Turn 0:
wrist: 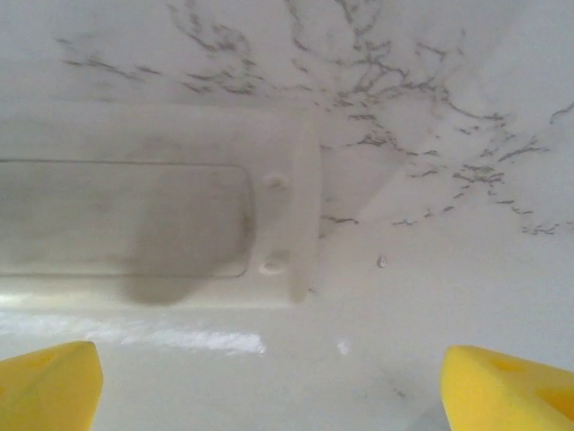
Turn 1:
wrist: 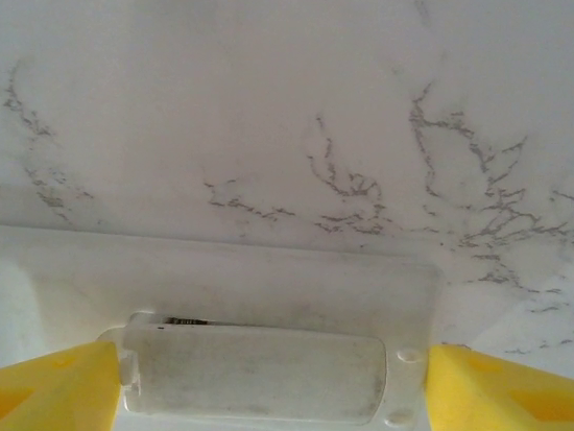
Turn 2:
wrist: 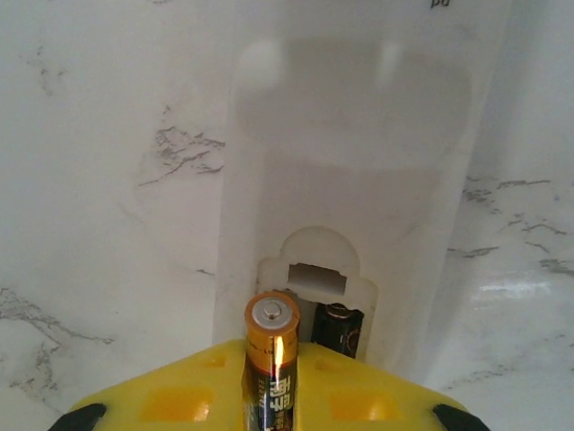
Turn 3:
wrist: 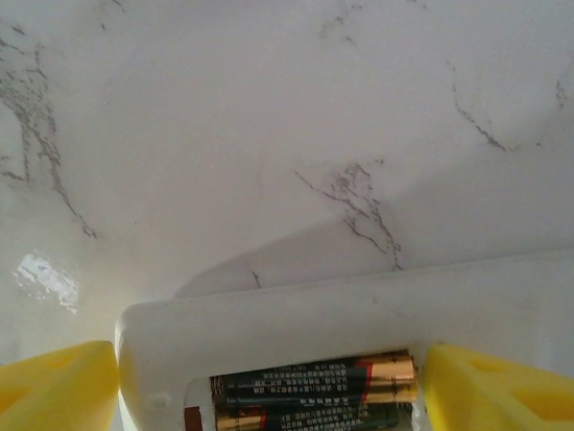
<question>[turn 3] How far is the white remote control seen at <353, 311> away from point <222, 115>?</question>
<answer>I'd say 2.2 inches.</answer>
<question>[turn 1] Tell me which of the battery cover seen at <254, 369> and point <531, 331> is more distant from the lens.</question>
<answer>The more distant is point <531, 331>.</answer>
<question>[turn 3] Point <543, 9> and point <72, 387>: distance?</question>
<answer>roughly 5.5 inches</answer>
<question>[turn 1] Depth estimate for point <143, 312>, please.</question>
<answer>Depth: 3.8 inches.</answer>
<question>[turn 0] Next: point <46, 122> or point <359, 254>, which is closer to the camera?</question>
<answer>That would be point <46, 122>.</answer>
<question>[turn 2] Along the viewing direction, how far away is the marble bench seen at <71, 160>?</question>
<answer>Looks like 4.4 inches.</answer>
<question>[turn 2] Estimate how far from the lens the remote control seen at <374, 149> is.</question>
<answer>It's about 3.0 inches away.</answer>
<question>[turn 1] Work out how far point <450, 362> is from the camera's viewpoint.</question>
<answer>Somewhere near 3.3 inches.</answer>
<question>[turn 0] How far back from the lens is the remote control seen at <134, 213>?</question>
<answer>Somewhere near 3.3 inches.</answer>
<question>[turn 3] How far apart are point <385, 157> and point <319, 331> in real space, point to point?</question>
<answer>Just about 1.9 inches.</answer>
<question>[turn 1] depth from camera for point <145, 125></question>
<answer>Estimated at 4.0 inches.</answer>
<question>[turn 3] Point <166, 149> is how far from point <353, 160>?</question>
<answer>That's roughly 1.9 inches.</answer>
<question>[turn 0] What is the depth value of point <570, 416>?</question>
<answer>Roughly 2.9 inches.</answer>
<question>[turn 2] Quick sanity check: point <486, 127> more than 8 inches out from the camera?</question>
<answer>no</answer>
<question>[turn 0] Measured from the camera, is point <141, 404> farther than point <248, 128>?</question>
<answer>yes</answer>
